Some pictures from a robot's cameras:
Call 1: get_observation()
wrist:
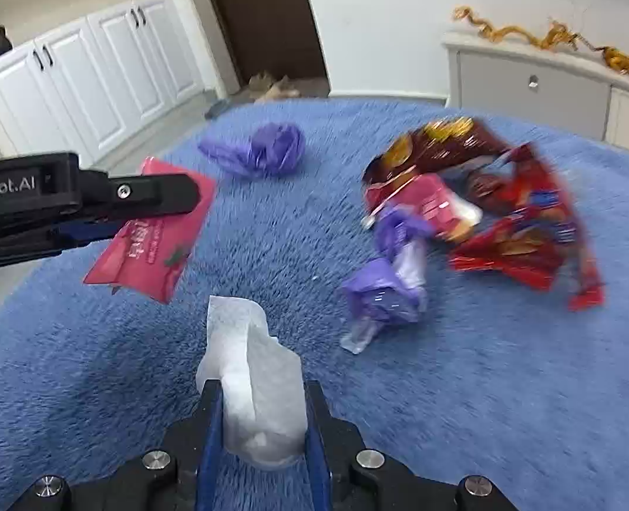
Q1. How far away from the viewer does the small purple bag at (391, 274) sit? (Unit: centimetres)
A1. 15.8 centimeters

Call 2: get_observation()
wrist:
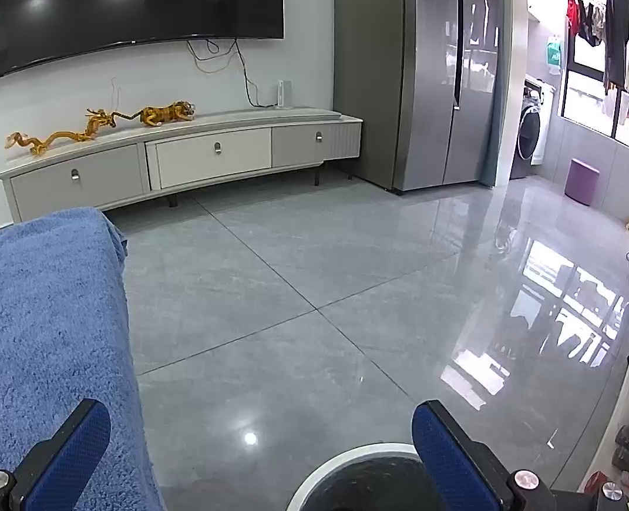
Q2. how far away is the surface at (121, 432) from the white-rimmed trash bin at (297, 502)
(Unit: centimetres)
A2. 23.0 centimeters

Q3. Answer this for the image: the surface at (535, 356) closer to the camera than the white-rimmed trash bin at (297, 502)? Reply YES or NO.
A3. NO

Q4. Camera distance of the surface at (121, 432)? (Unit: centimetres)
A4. 17.5 centimeters

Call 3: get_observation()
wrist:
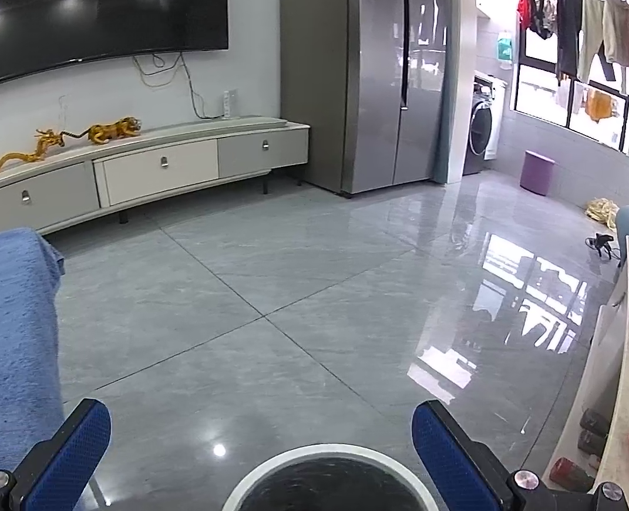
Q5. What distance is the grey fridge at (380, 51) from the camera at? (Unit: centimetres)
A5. 167.7 centimeters

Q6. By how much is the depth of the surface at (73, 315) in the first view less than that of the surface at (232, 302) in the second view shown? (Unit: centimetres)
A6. 81.3 centimeters

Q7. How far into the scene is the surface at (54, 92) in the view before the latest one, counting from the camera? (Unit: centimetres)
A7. 118.8 centimeters

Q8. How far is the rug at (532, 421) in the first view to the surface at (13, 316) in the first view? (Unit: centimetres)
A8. 37.5 centimeters

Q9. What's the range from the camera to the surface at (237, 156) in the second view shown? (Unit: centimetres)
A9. 162.4 centimeters

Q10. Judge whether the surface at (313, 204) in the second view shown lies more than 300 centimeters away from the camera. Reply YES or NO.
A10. NO

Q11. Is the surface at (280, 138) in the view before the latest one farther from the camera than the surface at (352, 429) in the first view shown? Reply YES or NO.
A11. YES

